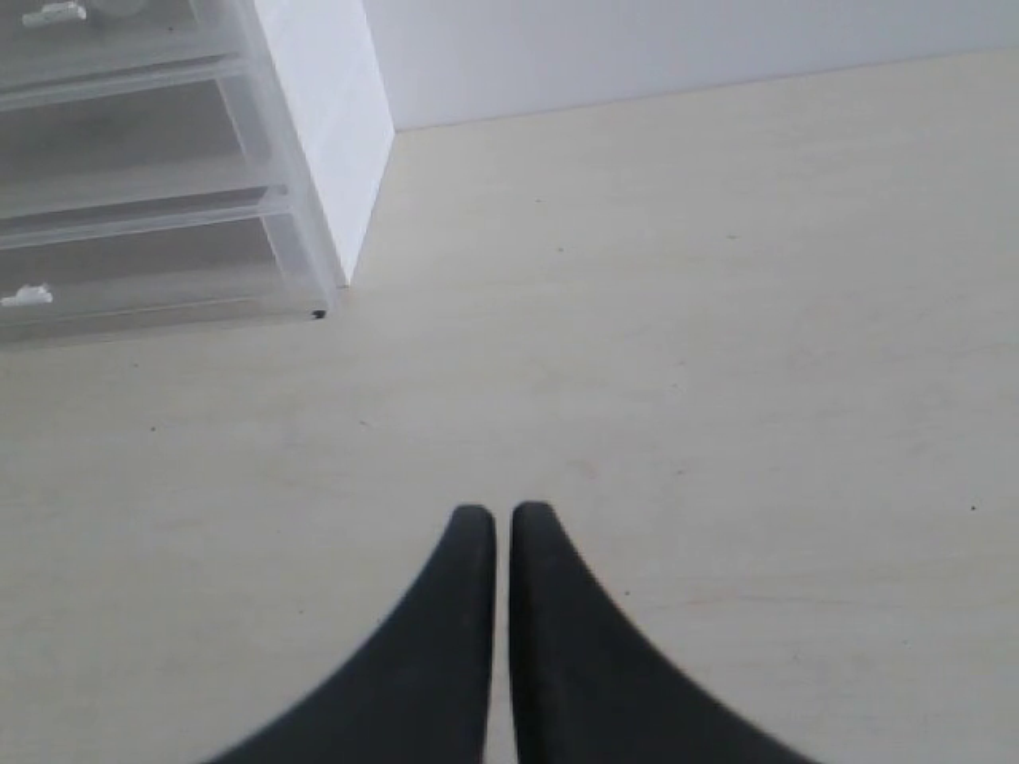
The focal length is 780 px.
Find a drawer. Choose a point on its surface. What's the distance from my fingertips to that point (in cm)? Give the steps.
Where the fingertips would meet: at (503, 557), depth: about 12.0 cm
Drawer: at (193, 134), depth: about 43.0 cm
Ahead = object depth - fingertip depth = 43.0 - 12.0 = 31.0 cm
Right of the fingertips: about -17.0 cm
Down from the fingertips: about -14.9 cm
Distance = sqrt(ahead^2 + right^2 + down^2) = sqrt(31.0^2 + (-17.0)^2 + (-14.9)^2) = 38.4 cm
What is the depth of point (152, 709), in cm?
29.5
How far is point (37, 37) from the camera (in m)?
0.397
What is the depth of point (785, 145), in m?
0.575
